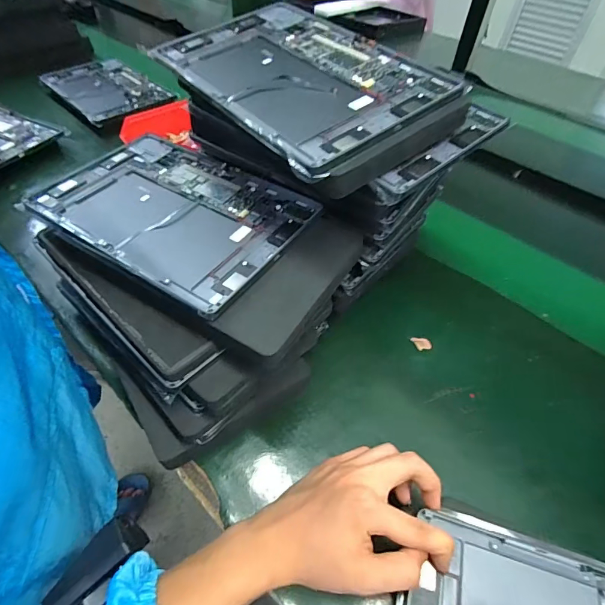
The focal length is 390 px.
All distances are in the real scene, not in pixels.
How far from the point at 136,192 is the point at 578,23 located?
2.33 metres

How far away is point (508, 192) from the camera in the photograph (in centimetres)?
68.6

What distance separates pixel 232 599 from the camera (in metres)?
0.26

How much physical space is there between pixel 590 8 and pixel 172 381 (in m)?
2.41

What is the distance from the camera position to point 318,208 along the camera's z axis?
0.38 m

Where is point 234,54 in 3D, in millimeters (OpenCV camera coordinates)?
(-66, -241, 380)

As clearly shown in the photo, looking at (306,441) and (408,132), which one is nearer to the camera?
(408,132)

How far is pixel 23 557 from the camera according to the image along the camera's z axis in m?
0.26

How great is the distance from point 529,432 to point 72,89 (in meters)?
0.89

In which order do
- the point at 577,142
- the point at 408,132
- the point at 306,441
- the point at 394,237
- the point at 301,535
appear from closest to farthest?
1. the point at 301,535
2. the point at 408,132
3. the point at 306,441
4. the point at 394,237
5. the point at 577,142

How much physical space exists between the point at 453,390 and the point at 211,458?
0.24 metres

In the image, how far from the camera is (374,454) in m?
0.31

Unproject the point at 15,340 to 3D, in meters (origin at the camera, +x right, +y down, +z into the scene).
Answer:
(-0.203, 0.027, 0.276)

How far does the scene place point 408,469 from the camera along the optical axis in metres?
0.29

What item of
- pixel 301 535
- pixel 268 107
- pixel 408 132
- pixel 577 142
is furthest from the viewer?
pixel 577 142

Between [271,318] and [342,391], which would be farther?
[342,391]

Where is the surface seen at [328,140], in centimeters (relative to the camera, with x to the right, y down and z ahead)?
(1.9, -12.0, 29.0)

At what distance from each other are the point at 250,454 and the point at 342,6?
4.516 feet

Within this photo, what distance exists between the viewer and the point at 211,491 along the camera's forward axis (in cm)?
33.3

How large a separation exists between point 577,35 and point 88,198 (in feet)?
7.78

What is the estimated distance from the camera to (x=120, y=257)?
1.111 feet

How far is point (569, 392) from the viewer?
386 mm

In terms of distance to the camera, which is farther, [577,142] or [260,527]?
[577,142]
